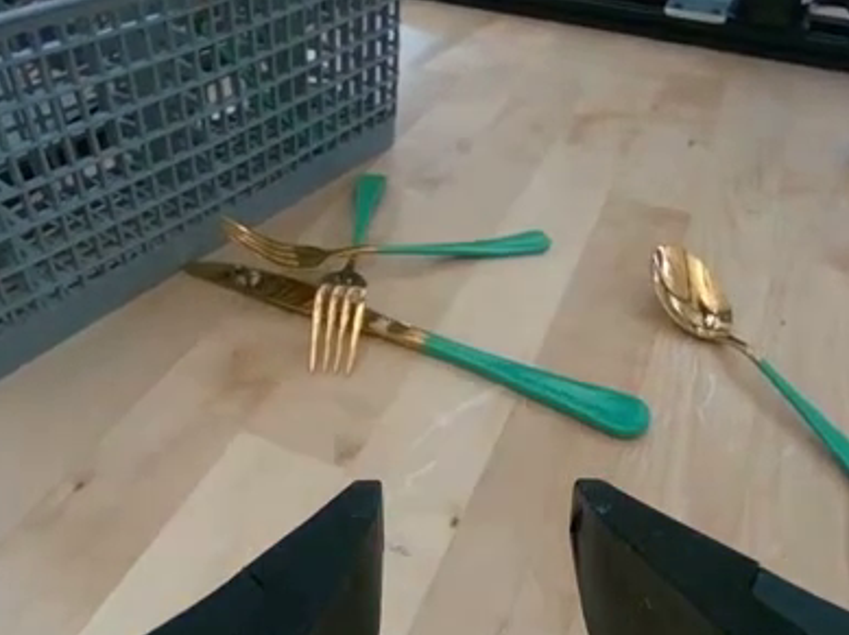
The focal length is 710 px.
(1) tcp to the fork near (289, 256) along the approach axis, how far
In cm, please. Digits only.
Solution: 24.9
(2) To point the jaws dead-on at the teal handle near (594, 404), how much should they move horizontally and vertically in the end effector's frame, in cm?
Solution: 6.4 right, 4.4 down
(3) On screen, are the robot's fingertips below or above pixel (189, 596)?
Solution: above
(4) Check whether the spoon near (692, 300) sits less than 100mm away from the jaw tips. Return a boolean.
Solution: false
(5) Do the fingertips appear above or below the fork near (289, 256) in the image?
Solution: below
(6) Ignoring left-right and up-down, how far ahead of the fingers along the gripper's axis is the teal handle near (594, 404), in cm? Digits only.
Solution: 17.0
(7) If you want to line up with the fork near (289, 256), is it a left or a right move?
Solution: left
